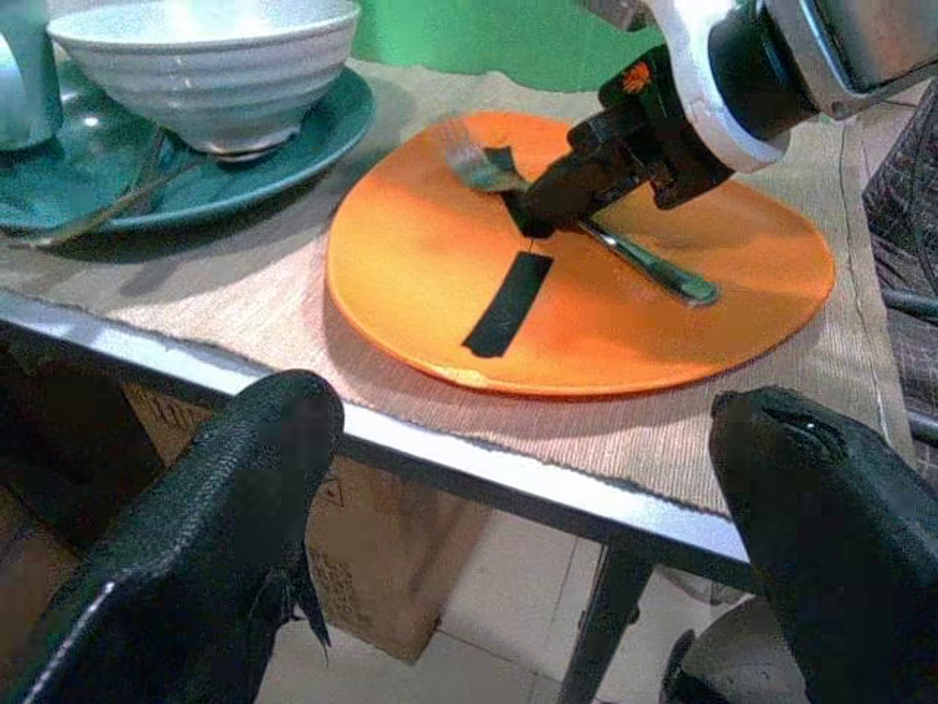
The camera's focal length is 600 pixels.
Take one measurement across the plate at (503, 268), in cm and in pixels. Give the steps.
Actual size ≈ 19.2 cm
Edges: (330, 241), (809, 318)
Apparent size = √((809 - 330)² + (318 - 241)²) = 485 px
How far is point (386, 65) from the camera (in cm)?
42.8
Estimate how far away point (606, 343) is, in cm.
22.6
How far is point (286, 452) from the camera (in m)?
0.079
